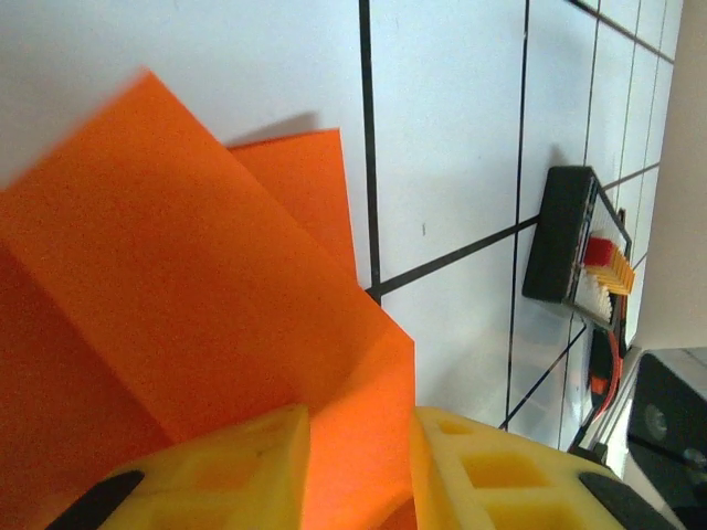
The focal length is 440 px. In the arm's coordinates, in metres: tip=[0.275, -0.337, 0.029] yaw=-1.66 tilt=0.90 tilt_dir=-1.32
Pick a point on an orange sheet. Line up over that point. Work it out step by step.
Orange sheet: pixel (222, 317)
Where the gripper would land: (320, 409)
Offset right in the picture: about -0.021 m
Offset up in the picture: about 0.027 m
Picture right, in the arm's axes = (cos(yaw), sin(yaw)) = (cos(-1.66), sin(-1.66)) = (-0.089, -0.996)
Picture up, in the arm's axes = (-sin(yaw), cos(yaw)) = (0.996, -0.089)
Move = offset right * picture right + offset up * picture up = -0.021 * (-0.089, -0.996) + 0.027 * (0.996, -0.089) = (0.029, 0.019) m
Goal = tip + move = (0.275, -0.337) + (0.029, 0.019) = (0.304, -0.318) m
Length of the move = sqrt(0.029^2 + 0.019^2) = 0.035 m
Already lined up (within 0.02 m)? 0.035 >= 0.02, so no
